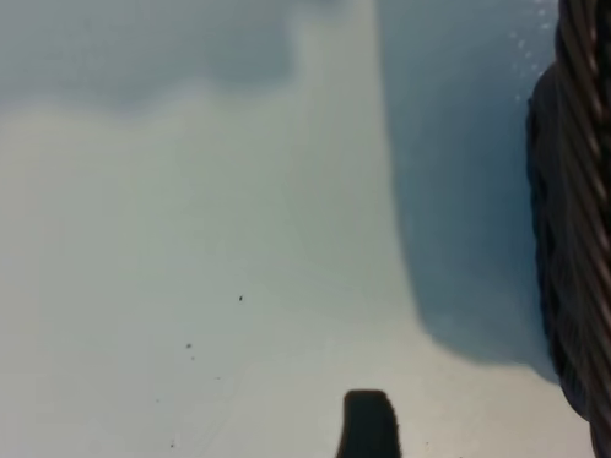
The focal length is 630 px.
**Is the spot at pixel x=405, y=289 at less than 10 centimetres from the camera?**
No.

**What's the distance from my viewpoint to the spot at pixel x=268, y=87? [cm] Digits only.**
27.7

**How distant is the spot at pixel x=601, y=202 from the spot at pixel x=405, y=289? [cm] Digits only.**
11.6

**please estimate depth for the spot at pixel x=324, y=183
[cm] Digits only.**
28.4

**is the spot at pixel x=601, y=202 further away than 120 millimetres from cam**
Yes.

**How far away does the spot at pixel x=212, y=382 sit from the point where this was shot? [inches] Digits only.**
11.1

